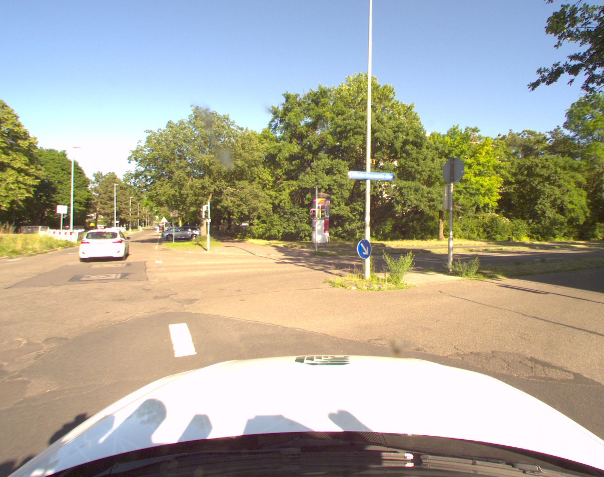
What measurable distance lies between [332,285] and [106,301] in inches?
206

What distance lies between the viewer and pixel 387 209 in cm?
3342

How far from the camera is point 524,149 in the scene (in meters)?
59.9

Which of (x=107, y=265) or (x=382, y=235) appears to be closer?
(x=107, y=265)

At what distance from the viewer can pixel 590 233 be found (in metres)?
48.6

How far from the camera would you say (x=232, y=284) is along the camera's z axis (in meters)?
9.12

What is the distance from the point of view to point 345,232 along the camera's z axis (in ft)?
110

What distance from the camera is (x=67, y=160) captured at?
5990cm

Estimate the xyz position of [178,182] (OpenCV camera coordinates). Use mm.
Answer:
(-9517, -4351, 26167)

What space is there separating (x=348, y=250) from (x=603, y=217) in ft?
164

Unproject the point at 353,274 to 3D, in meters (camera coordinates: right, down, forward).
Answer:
(1.63, 1.10, 10.38)

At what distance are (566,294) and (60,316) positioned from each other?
11.2 m

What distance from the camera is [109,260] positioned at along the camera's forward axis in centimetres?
1584

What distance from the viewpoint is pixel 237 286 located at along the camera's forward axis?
28.8 feet

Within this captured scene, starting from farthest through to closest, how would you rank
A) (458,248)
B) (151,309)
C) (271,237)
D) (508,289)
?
(271,237) > (458,248) > (508,289) > (151,309)

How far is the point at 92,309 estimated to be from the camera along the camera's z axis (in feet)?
20.7

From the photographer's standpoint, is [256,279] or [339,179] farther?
[339,179]

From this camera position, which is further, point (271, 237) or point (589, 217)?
point (589, 217)

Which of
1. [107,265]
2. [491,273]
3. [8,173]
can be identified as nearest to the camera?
[491,273]

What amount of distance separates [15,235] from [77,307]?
20.5 metres

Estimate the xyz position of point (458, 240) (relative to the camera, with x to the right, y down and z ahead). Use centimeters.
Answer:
(1854, 27, 3829)

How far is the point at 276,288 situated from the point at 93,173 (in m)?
78.7

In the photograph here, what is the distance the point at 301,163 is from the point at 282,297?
41609 millimetres
